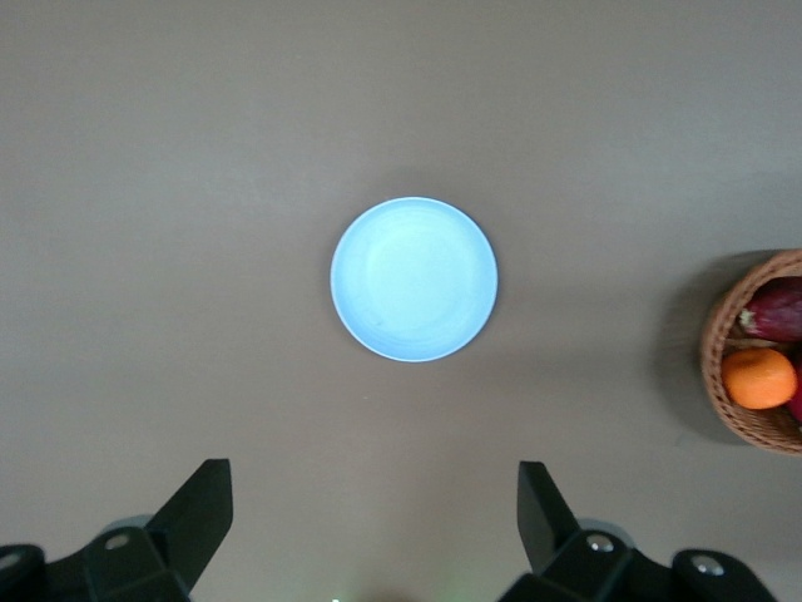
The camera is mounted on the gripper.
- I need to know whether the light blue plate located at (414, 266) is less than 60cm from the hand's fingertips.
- Yes
